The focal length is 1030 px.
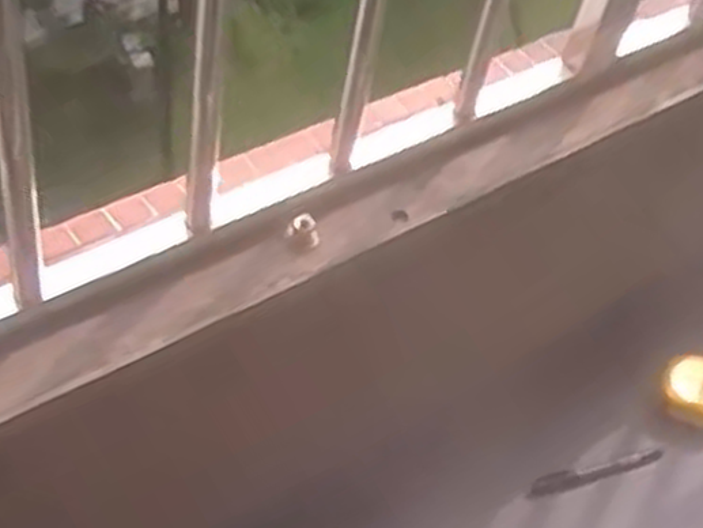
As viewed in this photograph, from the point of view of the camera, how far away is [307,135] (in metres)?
0.764

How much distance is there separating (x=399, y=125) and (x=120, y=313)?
0.251 metres

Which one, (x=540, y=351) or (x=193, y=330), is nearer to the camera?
(x=193, y=330)

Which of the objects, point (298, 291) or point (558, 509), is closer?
point (298, 291)

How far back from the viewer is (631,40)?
33.72 inches

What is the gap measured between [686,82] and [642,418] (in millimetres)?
326

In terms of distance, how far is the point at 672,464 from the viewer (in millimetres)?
969

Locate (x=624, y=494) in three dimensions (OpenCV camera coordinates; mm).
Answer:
(252, 212, 947)

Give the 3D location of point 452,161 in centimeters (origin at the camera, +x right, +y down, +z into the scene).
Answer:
(7.5, -7.6, 76.4)

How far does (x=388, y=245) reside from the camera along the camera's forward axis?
2.352 feet

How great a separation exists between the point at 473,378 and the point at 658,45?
348mm

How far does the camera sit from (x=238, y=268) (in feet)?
2.204

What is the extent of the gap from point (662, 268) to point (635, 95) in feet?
0.942

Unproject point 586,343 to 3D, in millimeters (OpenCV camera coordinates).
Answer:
(231, 78, 1009)

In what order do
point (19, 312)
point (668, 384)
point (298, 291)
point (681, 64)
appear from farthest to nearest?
point (668, 384) → point (681, 64) → point (298, 291) → point (19, 312)

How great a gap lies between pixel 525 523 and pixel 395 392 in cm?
16.5

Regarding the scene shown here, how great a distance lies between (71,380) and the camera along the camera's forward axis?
1.972 feet

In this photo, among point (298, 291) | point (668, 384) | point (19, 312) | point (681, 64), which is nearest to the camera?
point (19, 312)

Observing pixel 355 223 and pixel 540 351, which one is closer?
pixel 355 223

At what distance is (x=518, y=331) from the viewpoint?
1008mm

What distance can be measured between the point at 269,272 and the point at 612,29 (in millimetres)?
350

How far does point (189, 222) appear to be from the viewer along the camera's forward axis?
2.175 feet

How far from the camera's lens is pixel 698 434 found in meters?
0.988
